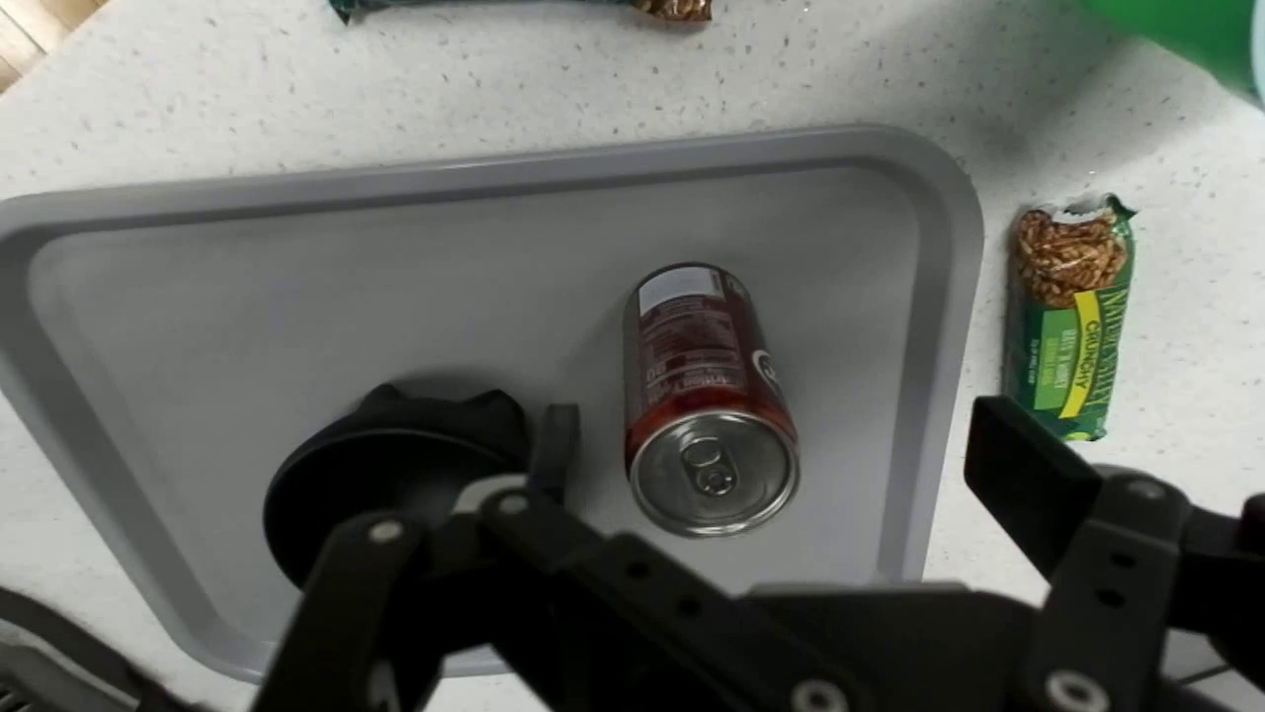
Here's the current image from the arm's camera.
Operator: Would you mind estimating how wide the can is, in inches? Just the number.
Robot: 2.1
